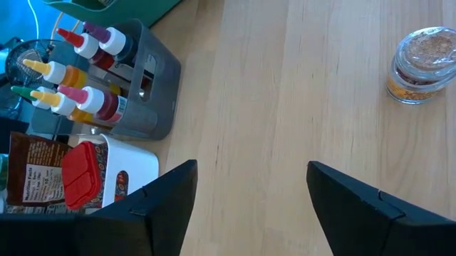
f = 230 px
### If the gripper's fingertips are the origin and the axes are the camera's (x right, y up, z forward), what are the brown packet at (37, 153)'s coordinates in centimetres?
(-22.7, -0.7, 14.7)

### Please report the offset of the small spice jar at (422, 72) from the fingertips as a signed x, y, z triple in centimetres along the camera axes x right, y up, z forward.
(12.3, 5.9, 4.8)

